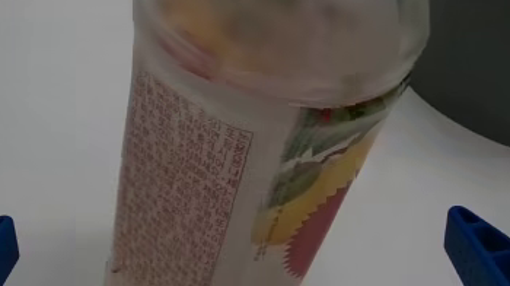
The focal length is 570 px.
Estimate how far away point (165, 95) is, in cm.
12.5
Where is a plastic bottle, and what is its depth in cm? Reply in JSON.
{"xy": [274, 26], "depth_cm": 10.7}
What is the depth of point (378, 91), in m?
0.12
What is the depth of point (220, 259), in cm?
15.0
